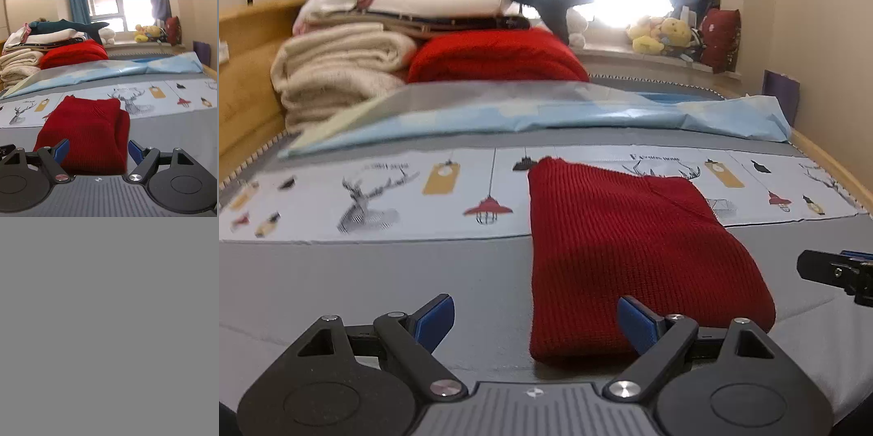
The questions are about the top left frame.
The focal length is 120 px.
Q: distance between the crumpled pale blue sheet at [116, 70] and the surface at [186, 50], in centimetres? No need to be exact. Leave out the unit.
114
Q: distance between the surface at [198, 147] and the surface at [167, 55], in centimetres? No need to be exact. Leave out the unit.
130
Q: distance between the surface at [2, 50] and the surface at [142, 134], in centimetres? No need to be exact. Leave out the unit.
173
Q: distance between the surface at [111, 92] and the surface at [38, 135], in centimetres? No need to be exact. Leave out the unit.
44
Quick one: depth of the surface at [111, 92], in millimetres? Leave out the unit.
660
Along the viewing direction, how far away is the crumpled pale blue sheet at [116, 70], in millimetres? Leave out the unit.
872
